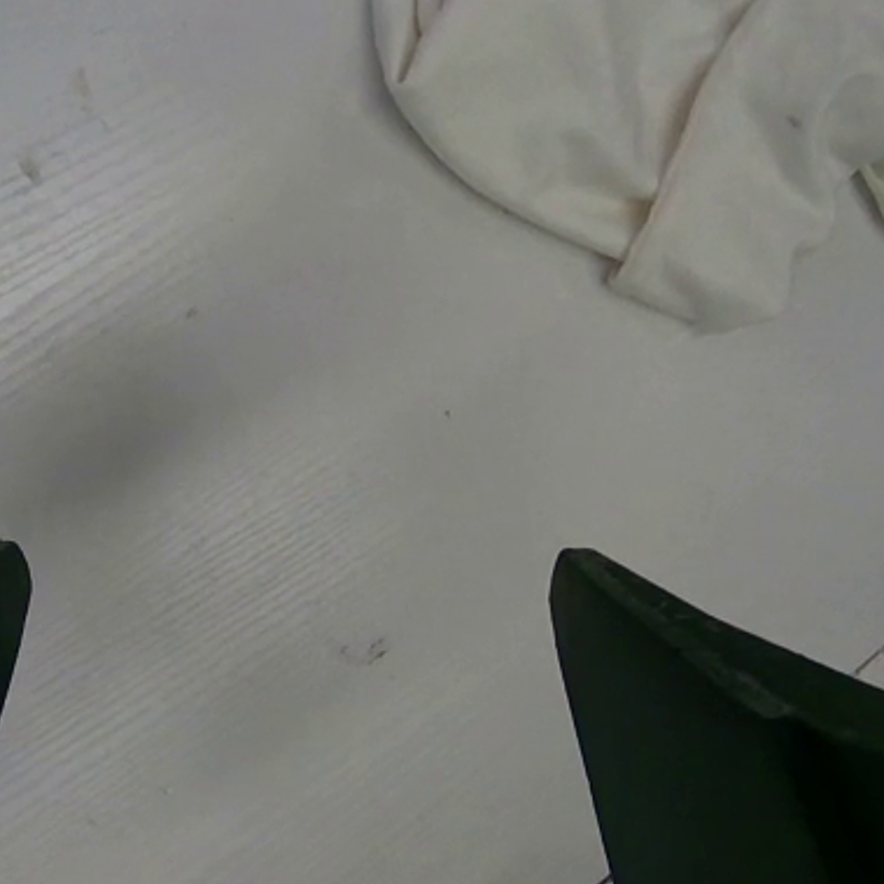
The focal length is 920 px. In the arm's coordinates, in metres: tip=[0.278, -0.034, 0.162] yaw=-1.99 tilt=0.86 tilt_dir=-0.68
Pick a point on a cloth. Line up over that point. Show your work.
Cloth: pixel (661, 68)
Spot straight below the gripper: (173, 489)
Gap right in the image ~ 0.169 m
Gap up in the image ~ 0.146 m
Image right, in the arm's axes = (cos(yaw), sin(yaw)) = (cos(-1.99), sin(-1.99)) = (-0.407, -0.913)
Image up, in the arm's axes = (-sin(yaw), cos(yaw)) = (0.913, -0.407)
Move = gap right * image right + gap up * image up = 0.169 * (-0.407, -0.913) + 0.146 * (0.913, -0.407) = (0.065, -0.214) m
Target = tip + move = (0.278, -0.034) + (0.065, -0.214) = (0.343, -0.248) m
Distance to move = sqrt(0.065**2 + (-0.214)**2) = 0.224 m
Lined up already (within 0.02 m)? 0.224 >= 0.02, so no
